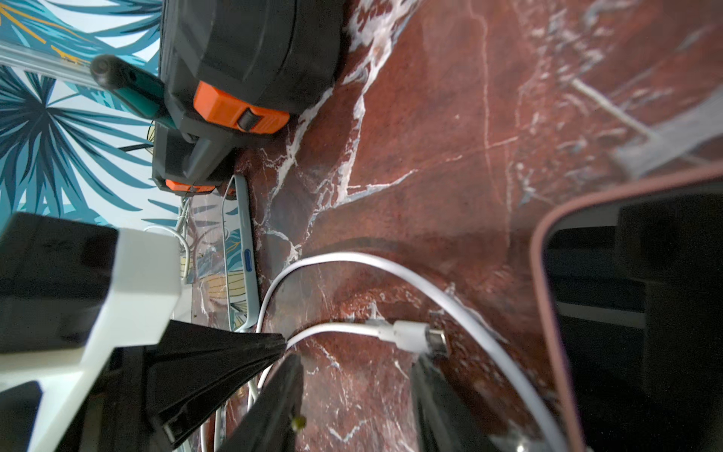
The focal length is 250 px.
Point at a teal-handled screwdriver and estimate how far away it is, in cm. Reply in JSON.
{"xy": [136, 87], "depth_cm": 16.7}
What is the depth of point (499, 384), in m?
0.080
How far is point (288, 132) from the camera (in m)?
0.206
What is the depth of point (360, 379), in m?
0.128
